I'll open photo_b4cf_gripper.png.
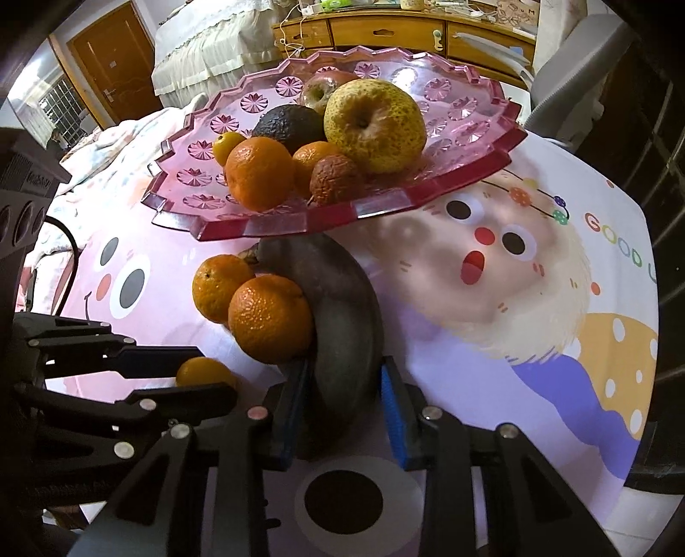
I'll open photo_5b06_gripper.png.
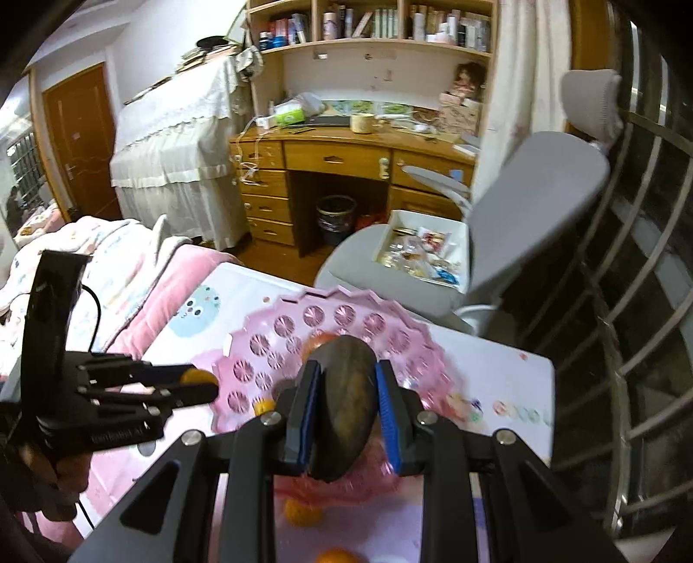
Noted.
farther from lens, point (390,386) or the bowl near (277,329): the bowl near (277,329)
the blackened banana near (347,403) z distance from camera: 0.103 meters
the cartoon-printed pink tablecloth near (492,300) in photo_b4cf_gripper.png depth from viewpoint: 0.136 meters
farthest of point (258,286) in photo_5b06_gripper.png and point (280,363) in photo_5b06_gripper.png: point (258,286) in photo_5b06_gripper.png
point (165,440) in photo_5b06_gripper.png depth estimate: 0.274 meters
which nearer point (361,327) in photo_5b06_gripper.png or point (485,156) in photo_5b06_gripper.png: point (361,327) in photo_5b06_gripper.png
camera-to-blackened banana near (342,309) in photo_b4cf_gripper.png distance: 0.119 meters
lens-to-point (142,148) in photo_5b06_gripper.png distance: 1.199 meters
